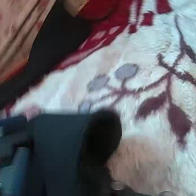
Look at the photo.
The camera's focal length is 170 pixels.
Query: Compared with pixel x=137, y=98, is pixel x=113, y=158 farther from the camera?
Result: No
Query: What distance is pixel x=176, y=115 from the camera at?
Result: 122 millimetres, roughly.
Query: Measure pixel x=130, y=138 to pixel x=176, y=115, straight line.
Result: The distance is about 39 millimetres.
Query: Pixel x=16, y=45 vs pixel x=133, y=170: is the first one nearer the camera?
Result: No
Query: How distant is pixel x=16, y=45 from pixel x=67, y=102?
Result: Close to 237 millimetres.
